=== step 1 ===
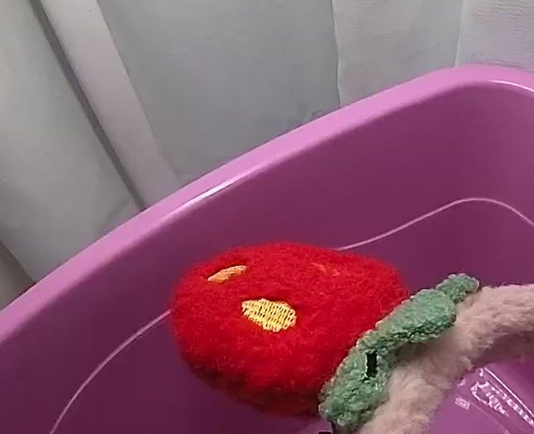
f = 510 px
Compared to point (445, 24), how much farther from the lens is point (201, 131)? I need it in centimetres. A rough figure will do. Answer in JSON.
{"value_cm": 10}

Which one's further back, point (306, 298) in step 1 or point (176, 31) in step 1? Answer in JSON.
{"value": "point (176, 31) in step 1"}

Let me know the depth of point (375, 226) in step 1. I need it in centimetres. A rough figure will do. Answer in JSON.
{"value_cm": 22}

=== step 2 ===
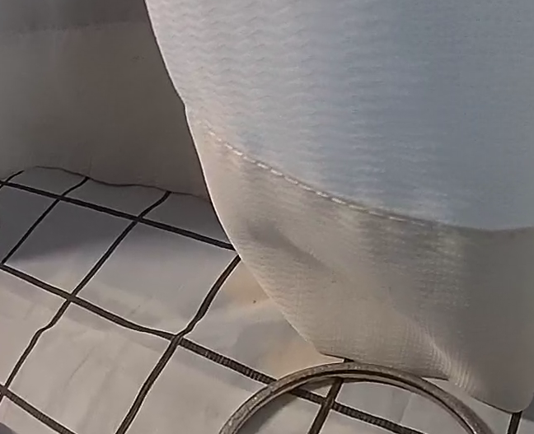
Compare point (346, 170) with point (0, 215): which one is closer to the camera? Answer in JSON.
{"value": "point (346, 170)"}

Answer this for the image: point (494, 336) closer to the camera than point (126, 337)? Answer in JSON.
{"value": true}

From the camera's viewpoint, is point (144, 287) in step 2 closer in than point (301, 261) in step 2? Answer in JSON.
{"value": false}

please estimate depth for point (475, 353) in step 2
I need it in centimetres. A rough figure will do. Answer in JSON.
{"value_cm": 10}

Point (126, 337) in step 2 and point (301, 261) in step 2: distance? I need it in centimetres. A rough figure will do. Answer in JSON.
{"value_cm": 7}

